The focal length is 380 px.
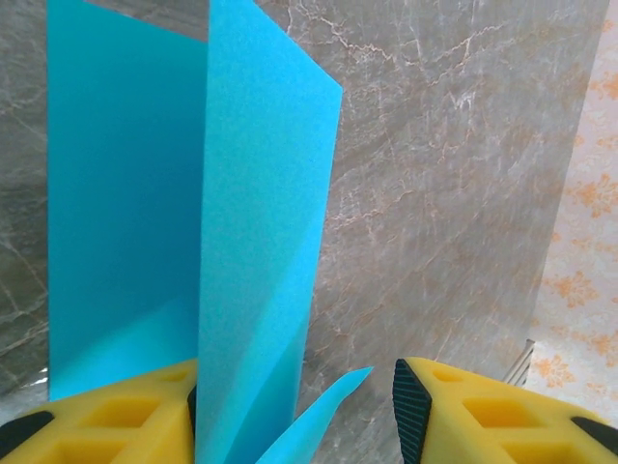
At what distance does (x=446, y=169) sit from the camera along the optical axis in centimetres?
22.8

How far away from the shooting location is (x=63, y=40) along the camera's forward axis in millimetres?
80

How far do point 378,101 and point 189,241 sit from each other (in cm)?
10.2

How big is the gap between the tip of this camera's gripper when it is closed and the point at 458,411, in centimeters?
3.8

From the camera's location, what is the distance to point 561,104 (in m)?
0.386

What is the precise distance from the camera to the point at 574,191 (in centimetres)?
53.2

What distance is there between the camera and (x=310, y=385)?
0.581 feet

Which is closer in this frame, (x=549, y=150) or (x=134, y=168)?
(x=134, y=168)

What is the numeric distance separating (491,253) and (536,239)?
156 millimetres

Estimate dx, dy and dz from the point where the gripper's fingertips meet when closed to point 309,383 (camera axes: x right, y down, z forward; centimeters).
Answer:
(0.1, 3.5, 8.3)

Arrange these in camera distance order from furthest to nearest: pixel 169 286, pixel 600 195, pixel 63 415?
pixel 600 195 > pixel 169 286 > pixel 63 415

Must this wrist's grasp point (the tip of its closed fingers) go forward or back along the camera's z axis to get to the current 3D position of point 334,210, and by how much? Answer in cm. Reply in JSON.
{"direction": "forward", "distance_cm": 6.6}

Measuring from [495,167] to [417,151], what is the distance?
0.127 m

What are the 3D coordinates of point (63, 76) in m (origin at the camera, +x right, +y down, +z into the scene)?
(-0.052, -0.034, 0.081)

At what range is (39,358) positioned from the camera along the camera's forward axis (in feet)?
0.298

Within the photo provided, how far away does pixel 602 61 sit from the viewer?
19.27 inches

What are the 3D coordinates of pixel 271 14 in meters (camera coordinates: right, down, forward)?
(-0.010, -0.067, 0.115)

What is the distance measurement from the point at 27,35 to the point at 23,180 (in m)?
0.029

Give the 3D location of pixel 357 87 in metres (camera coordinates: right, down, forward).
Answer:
(0.021, -0.058, 0.152)

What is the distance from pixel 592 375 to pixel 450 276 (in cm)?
46.9

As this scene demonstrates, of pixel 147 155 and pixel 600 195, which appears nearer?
pixel 147 155

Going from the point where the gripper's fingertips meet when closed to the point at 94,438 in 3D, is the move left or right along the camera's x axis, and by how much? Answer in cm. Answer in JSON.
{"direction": "left", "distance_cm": 3.3}

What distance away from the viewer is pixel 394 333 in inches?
8.98

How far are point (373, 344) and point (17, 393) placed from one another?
0.165 metres

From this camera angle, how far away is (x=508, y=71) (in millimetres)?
263

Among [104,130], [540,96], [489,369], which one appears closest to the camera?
[104,130]

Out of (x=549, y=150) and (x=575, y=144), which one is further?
(x=575, y=144)
